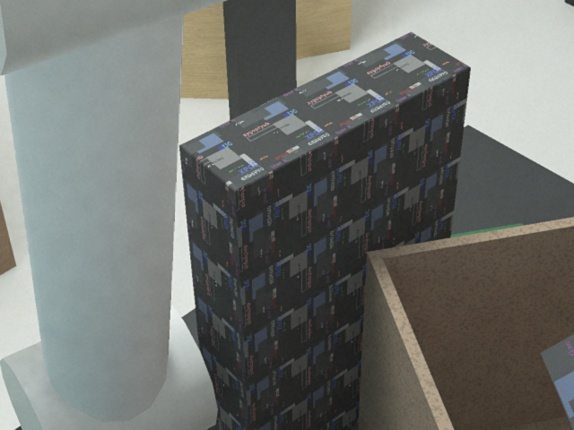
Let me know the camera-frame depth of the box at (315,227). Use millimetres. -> 709
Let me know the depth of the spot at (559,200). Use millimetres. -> 1095
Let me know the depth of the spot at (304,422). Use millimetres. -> 836
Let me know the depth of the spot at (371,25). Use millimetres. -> 2500
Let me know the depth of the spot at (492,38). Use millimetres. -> 2453
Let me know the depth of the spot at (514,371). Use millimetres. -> 839
